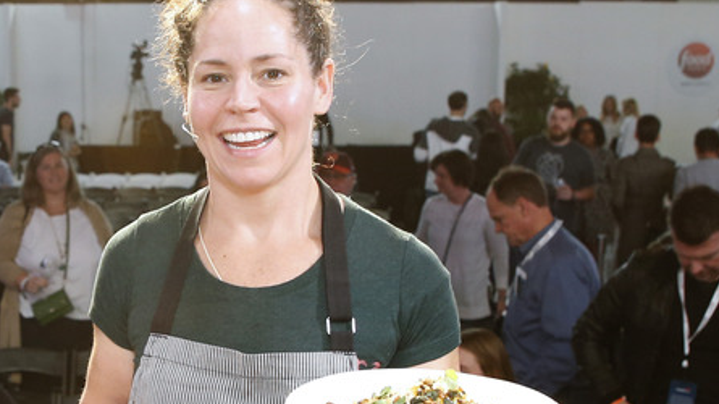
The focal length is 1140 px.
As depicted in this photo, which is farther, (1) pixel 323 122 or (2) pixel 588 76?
(2) pixel 588 76

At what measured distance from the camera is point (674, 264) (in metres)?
3.67

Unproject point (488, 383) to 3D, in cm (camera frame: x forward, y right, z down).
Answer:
(156, 18, 25)

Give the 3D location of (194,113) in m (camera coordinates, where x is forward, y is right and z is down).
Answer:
(1.45, -0.21, -0.11)

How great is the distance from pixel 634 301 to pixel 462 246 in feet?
7.41

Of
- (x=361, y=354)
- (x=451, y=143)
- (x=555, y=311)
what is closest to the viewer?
(x=361, y=354)

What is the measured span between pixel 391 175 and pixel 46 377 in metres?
7.91

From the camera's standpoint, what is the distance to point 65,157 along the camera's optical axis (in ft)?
17.3

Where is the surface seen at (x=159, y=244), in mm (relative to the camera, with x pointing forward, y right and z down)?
(1533, -271, 58)

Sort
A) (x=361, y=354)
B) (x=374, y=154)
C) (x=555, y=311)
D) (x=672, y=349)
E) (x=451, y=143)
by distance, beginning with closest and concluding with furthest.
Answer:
(x=361, y=354) < (x=672, y=349) < (x=555, y=311) < (x=451, y=143) < (x=374, y=154)

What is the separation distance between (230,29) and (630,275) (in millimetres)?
2567

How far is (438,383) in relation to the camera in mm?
1464

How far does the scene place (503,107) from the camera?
1315cm

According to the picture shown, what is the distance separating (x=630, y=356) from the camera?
3.67 m

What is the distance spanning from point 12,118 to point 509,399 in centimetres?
1161

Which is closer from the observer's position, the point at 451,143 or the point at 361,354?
the point at 361,354

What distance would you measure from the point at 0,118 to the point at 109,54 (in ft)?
7.53

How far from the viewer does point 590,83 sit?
565 inches

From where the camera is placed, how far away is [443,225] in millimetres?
5986

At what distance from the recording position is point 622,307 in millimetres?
3725

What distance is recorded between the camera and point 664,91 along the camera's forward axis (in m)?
14.3

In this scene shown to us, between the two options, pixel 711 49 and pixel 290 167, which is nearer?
pixel 290 167

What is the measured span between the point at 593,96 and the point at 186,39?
1331cm
